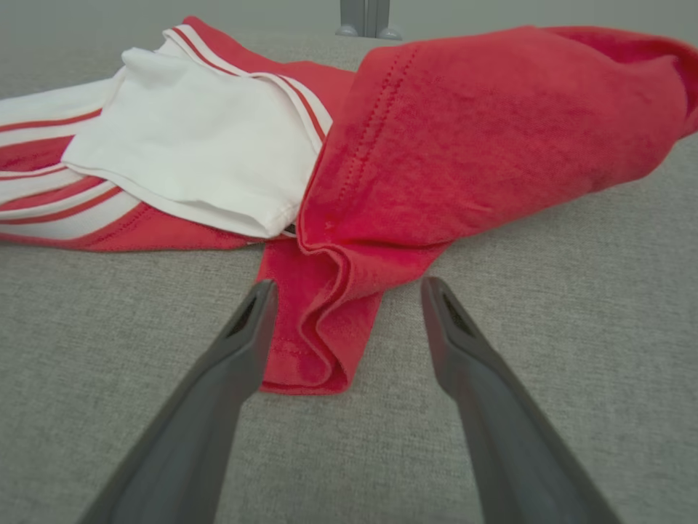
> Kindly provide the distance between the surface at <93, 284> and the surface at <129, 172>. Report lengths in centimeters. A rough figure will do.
It comes to 6 centimeters.
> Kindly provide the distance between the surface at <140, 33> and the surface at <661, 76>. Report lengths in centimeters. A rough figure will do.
It comes to 36 centimeters.
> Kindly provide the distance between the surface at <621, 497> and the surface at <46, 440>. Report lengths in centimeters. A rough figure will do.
It comes to 21 centimeters.
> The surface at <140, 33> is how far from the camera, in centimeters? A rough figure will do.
About 30 centimeters from the camera.
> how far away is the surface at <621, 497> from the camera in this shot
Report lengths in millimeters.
That's 124 millimeters.
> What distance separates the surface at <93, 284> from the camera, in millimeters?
The surface at <93, 284> sits about 160 millimeters away.
